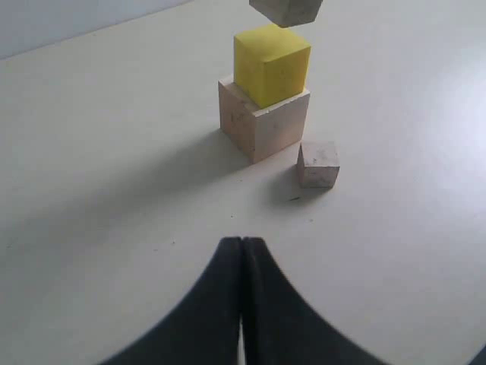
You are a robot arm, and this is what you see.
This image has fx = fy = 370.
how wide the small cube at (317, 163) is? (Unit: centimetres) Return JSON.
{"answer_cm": 4.9}
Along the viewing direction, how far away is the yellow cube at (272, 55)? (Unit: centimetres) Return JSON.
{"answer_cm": 38.0}
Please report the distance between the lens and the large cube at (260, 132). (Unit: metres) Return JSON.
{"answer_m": 0.433}
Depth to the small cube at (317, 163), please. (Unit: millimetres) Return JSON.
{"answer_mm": 421}
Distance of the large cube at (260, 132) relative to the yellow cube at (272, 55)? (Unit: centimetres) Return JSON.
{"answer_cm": 9.1}
